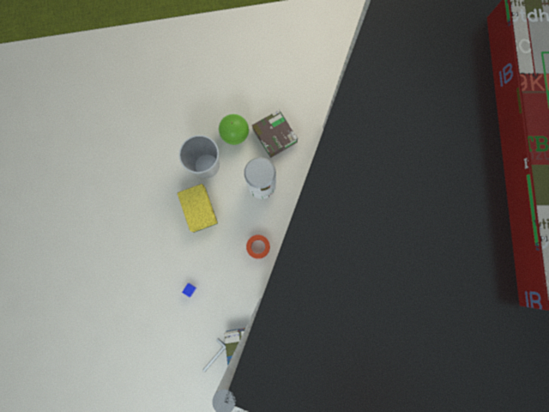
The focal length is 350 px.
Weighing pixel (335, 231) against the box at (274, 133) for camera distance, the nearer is pixel (335, 231).
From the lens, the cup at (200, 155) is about 0.831 metres away.
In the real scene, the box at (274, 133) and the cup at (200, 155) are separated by 0.186 metres, point to point.
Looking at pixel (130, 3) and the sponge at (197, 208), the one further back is pixel (130, 3).
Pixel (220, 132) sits 0.796 metres from the camera.
